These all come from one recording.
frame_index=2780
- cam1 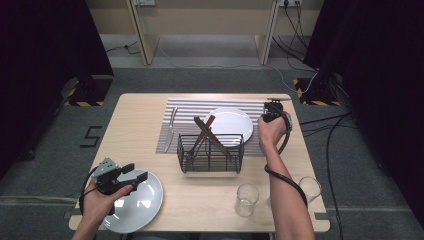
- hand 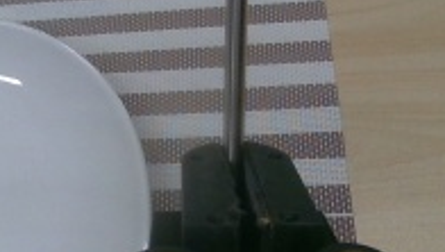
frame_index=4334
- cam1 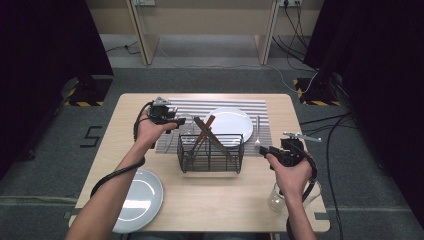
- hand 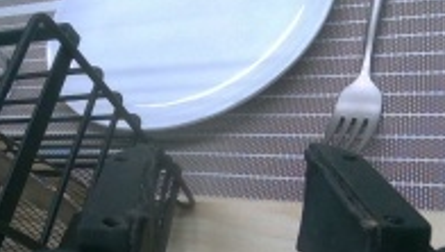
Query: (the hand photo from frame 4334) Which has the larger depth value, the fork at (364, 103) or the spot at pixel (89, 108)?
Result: the fork at (364, 103)
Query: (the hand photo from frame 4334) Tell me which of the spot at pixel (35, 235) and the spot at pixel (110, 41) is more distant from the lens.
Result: the spot at pixel (110, 41)
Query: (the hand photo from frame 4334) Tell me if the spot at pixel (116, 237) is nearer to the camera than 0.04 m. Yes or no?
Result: no
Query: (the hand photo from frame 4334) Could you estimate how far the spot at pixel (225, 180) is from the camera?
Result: 0.266 m
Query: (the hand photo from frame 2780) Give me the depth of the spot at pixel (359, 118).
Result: 0.204 m
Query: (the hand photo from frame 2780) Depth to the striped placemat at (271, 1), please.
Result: 0.236 m
